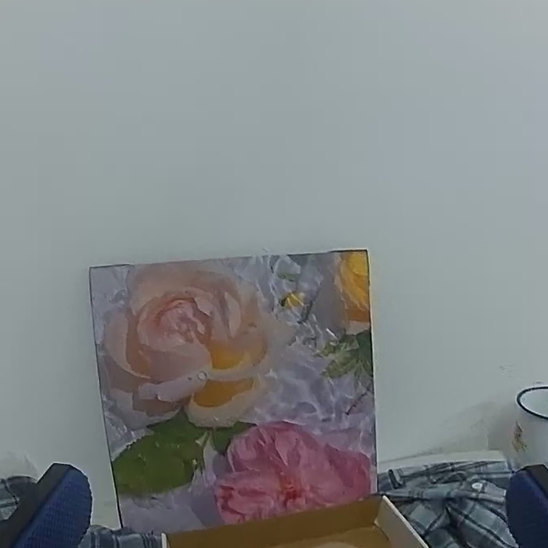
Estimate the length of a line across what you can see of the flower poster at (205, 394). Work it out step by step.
Real span ≈ 29.2 cm
Endpoints: (102, 401), (372, 384)
Span in pixels = √((372 − 102)² + (401 − 384)²) = 271 px
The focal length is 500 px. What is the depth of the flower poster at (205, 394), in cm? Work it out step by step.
Distance from the camera = focal length × real span ÷ span in pixels = 500 × 29.2 ÷ 271 = 53.9 cm
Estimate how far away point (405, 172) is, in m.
0.563
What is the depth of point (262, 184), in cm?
52.0
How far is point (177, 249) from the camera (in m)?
0.513
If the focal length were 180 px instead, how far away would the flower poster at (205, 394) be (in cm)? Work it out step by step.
Distance from the camera = focal length × real span ÷ span in pixels = 180 × 29.2 ÷ 271 = 19.4 cm
